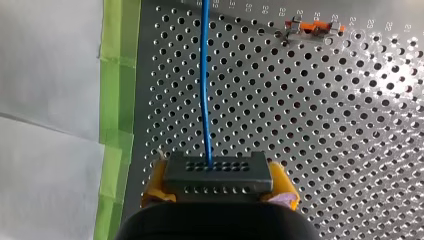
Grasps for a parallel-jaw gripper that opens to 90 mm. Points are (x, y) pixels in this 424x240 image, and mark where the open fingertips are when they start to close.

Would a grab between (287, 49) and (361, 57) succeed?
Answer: No

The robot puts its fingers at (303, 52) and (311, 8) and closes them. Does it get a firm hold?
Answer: Yes

